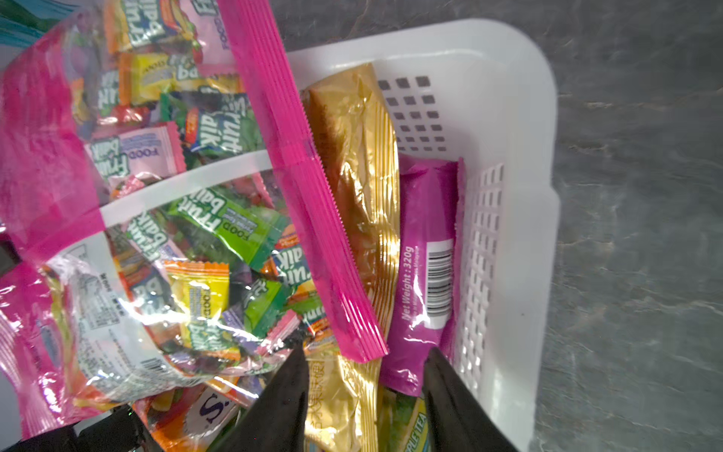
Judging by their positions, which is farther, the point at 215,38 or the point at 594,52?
the point at 594,52

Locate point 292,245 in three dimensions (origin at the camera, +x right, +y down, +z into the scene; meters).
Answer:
(-0.031, 0.010, 0.114)

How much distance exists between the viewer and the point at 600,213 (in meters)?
0.17

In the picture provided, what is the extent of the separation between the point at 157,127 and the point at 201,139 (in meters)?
0.02

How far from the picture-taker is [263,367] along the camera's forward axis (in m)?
0.12

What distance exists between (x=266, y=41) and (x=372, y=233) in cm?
9.3

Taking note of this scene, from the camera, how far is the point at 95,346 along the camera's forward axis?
121 mm

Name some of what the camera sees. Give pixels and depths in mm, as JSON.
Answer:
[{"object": "purple bag", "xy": [426, 234], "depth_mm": 136}, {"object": "gold bag", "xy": [360, 156], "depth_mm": 124}]

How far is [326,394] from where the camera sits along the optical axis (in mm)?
135

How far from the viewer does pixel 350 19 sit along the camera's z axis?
239 millimetres

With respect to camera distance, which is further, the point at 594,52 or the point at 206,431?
the point at 206,431

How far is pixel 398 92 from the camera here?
129 millimetres

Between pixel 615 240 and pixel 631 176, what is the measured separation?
3.9 centimetres

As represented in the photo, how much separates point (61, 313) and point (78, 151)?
7.4 cm

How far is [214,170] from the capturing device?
0.11m

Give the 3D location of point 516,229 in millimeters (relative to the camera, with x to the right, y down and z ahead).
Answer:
(58, 3, 95)

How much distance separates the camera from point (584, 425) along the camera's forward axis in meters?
0.17

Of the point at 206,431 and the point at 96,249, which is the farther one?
the point at 206,431
